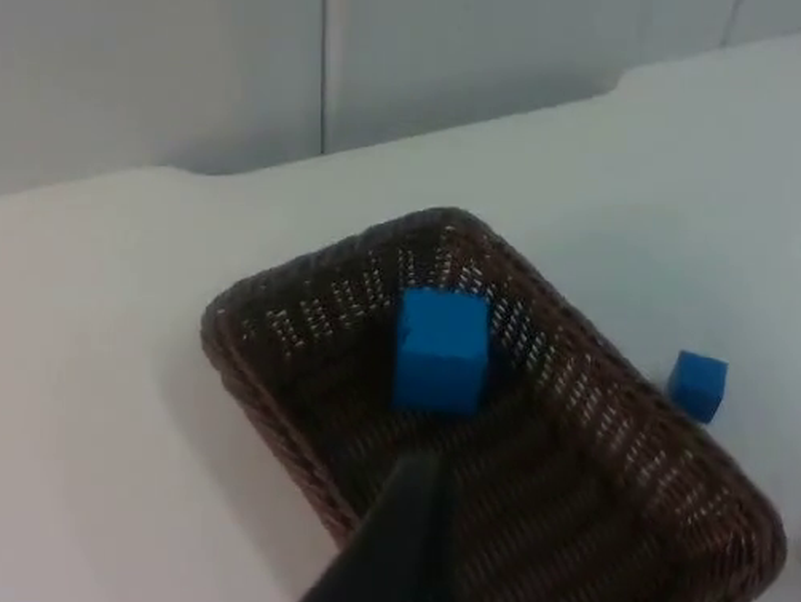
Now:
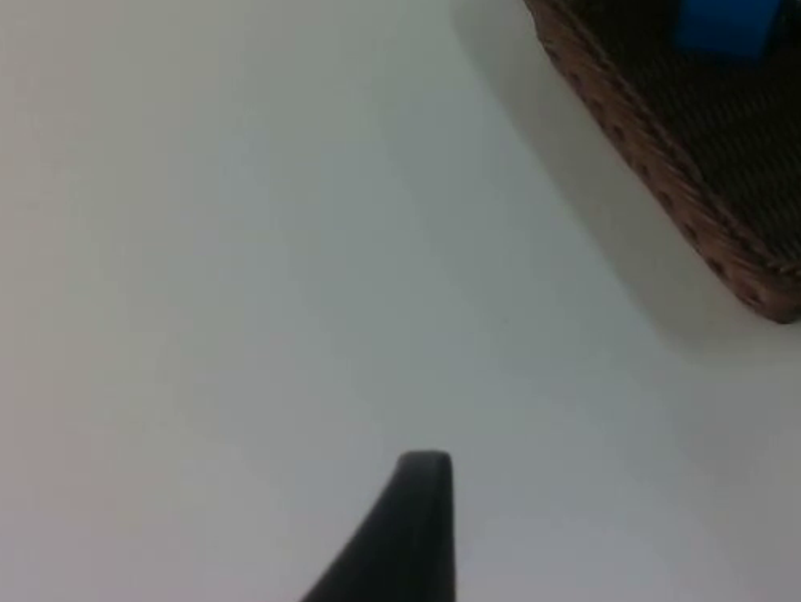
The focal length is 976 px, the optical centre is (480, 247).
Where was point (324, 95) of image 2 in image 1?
[13, 498]
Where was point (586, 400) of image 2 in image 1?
out of view
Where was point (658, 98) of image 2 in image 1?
[379, 468]
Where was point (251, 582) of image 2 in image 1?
out of view
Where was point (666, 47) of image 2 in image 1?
[384, 404]
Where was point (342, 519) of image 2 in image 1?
out of view
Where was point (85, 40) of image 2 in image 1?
out of view
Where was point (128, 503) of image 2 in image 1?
out of view
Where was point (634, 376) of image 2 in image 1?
out of view
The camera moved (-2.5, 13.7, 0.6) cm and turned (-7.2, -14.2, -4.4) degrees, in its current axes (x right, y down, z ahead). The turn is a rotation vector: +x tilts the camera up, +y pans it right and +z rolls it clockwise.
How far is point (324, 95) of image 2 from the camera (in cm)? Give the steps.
Match in image 1: (13, 498)
Lens distortion: small
Corrected for the turn = (13, 498) rotated by (7.2, 14.2, 4.4) degrees = (279, 332)
Parallax in y = 332 - 95 = 237 px
Pixels from centre = 332 - 247 = 85 px
Depth = (focal length * move down - pixels from centre * move ahead) / parallax = (976 * 13.7 - 85 * 0.6) / 237 = (13371.2 - 51) / 237 = 13320.2 / 237 = 56.2 cm
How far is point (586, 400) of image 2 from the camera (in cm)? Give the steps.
Match in image 1: out of view, so can't triangulate
Depth by eye ~ 44.1 cm
